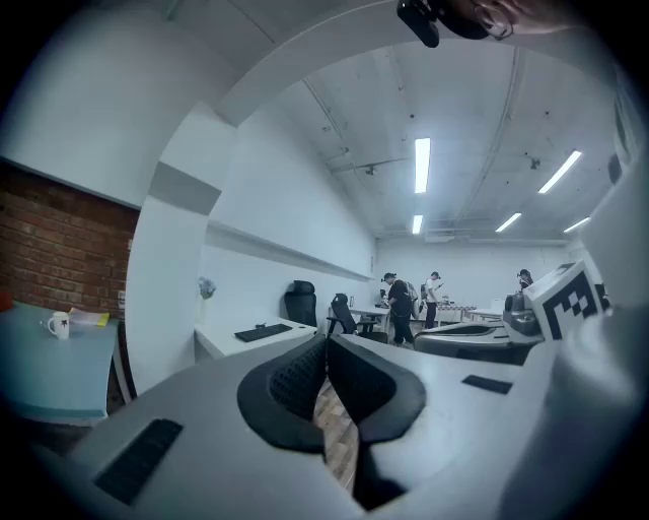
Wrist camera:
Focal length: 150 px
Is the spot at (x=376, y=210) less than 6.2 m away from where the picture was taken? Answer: Yes
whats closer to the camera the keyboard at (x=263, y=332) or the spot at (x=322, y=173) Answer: The keyboard at (x=263, y=332)
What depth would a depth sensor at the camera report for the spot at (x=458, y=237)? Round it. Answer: 4.1 m
